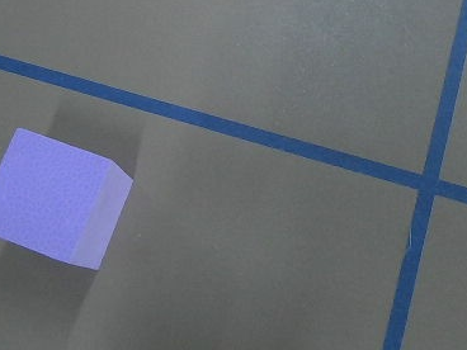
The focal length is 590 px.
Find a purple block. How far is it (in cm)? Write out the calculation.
Pixel: (55, 198)
Edge pixels: (34, 249), (74, 147)
Apparent span = √((74 - 34)² + (249 - 147)²) = 110 px
Actual span ≈ 6.0 cm
Distance from the camera = focal length × actual span / apparent span = 590 × 6.0 / 110 = 32.2 cm
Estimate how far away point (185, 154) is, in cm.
39.0
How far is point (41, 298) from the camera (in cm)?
37.0
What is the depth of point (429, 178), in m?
0.374
